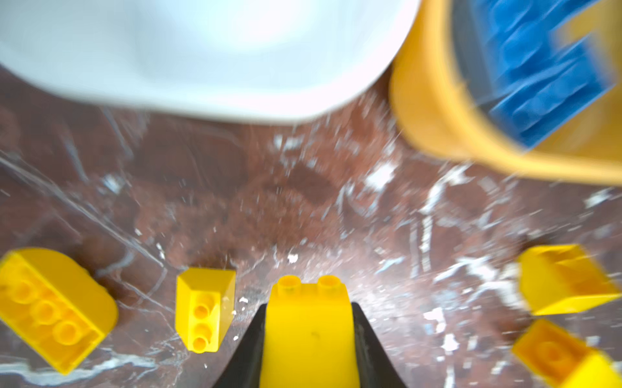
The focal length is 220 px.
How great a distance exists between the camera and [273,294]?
0.086 m

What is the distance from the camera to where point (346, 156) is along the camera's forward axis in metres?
0.145

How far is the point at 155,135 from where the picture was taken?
0.139 m

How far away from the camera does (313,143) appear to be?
0.143 m

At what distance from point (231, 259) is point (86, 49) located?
0.130 metres

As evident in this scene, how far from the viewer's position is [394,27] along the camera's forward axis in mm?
77

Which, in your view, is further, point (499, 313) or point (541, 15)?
point (499, 313)

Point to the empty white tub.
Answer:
(201, 94)

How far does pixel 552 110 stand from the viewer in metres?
0.125

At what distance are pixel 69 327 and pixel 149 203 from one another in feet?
0.246

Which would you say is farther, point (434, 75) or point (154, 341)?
point (154, 341)

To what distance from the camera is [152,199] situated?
14.1cm

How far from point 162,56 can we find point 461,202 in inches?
8.39

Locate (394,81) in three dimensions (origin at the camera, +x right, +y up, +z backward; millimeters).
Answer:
(48, 60, -125)

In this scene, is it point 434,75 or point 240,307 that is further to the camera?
point 240,307

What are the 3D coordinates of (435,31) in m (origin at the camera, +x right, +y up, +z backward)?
(0.044, 0.053, -0.076)

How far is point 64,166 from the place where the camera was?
0.137 meters

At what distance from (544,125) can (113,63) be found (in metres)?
0.247
